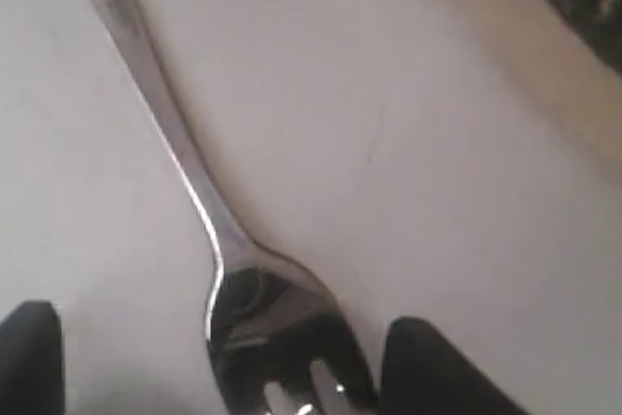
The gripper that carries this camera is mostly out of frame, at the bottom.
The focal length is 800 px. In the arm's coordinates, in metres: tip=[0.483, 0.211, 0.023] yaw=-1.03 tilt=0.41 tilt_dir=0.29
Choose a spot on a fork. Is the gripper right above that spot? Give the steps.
Fork: at (274, 321)
Where the gripper would land: (218, 393)
Offset right in the picture ≈ 0.009 m
Offset up in the picture ≈ 0.012 m
Picture right, in the arm's axes = (cos(yaw), sin(yaw)) = (cos(-1.03), sin(-1.03)) = (0.515, -0.857)
Picture up, in the arm's axes = (-sin(yaw), cos(yaw)) = (0.857, 0.515)
Move = offset right * picture right + offset up * picture up = 0.009 * (0.515, -0.857) + 0.012 * (0.857, 0.515) = (0.015, -0.002) m
Target = tip + move = (0.483, 0.211) + (0.015, -0.002) = (0.498, 0.209) m
Distance to move = sqrt(0.015^2 + (-0.002)^2) = 0.015 m
Lined up (within 0.02 m)? 0.015 < 0.02, so yes
